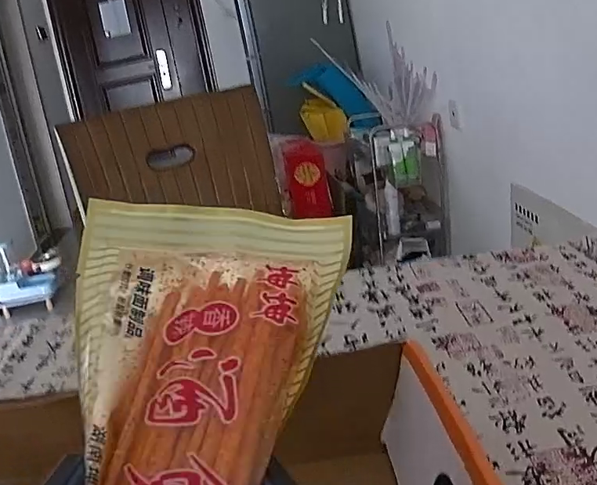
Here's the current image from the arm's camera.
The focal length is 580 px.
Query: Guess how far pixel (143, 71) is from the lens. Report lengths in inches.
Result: 173.0
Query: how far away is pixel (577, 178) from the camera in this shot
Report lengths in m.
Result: 1.141
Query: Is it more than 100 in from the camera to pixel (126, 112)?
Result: No.
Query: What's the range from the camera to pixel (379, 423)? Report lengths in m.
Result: 0.317
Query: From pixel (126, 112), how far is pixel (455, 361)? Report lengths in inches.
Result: 33.3
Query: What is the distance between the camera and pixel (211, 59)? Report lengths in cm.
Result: 441.7
